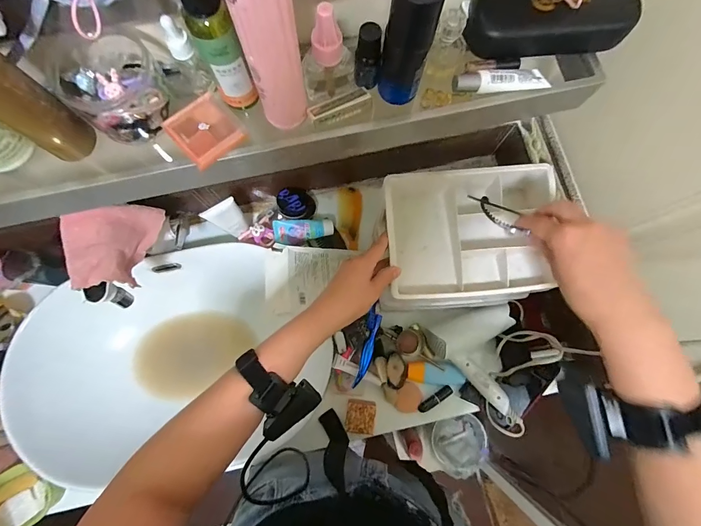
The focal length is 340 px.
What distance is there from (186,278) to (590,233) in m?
0.70

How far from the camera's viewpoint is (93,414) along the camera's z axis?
2.160 feet

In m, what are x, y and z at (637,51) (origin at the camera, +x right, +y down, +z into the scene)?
(0.366, -0.270, 0.436)

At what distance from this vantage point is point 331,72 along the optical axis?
0.34 meters

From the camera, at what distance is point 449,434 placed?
127.5 centimetres

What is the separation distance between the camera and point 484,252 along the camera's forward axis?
48.4 centimetres

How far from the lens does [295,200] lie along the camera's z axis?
68.6 centimetres

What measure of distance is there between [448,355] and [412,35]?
1.735 feet

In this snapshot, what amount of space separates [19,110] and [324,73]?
0.27m

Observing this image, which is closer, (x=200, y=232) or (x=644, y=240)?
(x=644, y=240)

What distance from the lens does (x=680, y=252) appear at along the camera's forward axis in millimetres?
396

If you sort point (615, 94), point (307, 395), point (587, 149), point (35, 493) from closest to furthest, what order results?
1. point (307, 395)
2. point (615, 94)
3. point (587, 149)
4. point (35, 493)

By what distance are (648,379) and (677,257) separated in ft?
0.71

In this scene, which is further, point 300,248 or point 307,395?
point 300,248

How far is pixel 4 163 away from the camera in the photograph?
0.32 meters

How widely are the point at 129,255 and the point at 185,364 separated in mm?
281

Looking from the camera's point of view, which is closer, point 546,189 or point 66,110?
point 66,110

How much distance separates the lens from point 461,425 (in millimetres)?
1264

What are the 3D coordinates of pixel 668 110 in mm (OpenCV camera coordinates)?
(402, -193, 431)

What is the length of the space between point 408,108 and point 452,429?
123.8cm

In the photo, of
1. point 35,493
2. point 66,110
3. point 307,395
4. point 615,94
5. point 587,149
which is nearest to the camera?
point 66,110

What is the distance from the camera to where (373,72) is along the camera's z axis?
335mm

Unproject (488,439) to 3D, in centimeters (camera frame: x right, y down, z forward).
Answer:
(47.6, 61.0, 118.0)
